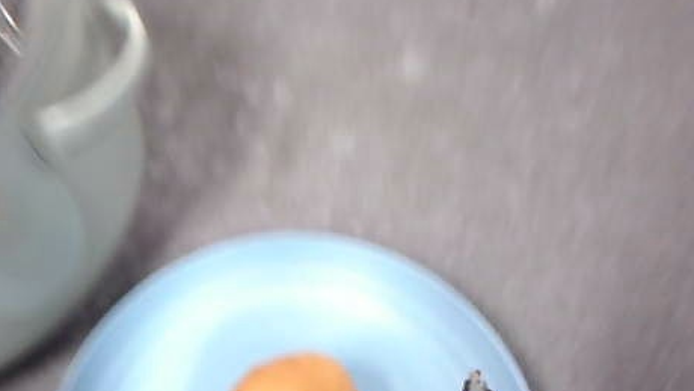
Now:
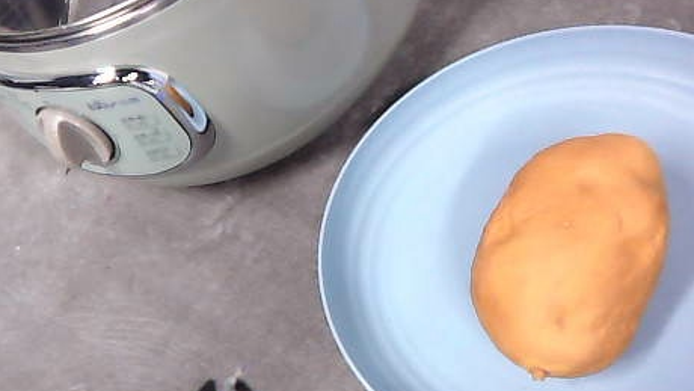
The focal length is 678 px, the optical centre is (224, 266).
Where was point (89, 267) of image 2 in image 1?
out of view
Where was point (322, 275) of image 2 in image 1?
out of view
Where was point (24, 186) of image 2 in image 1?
out of view
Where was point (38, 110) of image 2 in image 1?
out of view
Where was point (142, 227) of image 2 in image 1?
out of view
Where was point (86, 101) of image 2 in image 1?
out of view
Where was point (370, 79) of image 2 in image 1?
[90, 284]
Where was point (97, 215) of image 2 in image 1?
out of view
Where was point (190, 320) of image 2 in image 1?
out of view
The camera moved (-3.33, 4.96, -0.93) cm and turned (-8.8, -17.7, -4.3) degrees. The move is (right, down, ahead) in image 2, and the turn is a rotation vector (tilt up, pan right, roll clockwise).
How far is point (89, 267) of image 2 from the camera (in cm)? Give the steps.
In image 1: out of view, so can't triangulate
Estimated depth ≈ 40.3 cm
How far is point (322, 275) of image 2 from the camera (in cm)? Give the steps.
In image 1: out of view, so can't triangulate
Estimated depth ≈ 30.8 cm
